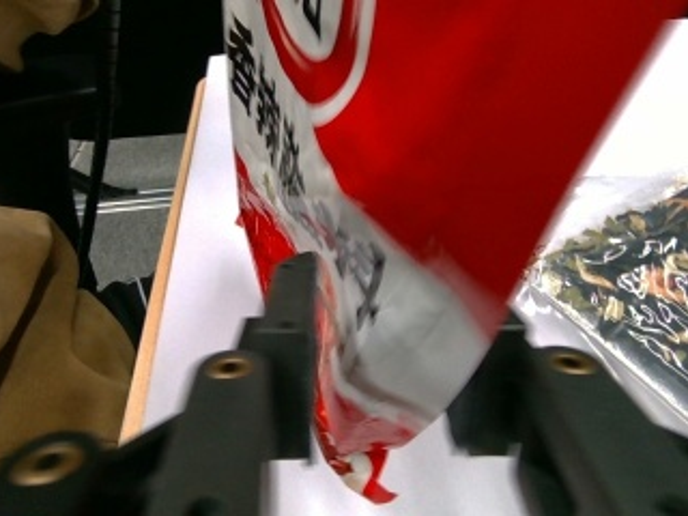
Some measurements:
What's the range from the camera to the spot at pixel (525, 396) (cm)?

7.3cm

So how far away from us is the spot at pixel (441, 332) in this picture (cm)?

6.9cm

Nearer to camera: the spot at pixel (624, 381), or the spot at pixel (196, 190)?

the spot at pixel (624, 381)

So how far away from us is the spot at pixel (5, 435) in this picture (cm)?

19.4cm

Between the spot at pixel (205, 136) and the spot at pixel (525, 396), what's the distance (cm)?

31.2cm

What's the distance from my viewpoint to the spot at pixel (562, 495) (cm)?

6.4cm

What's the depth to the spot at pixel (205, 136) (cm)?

33.5cm

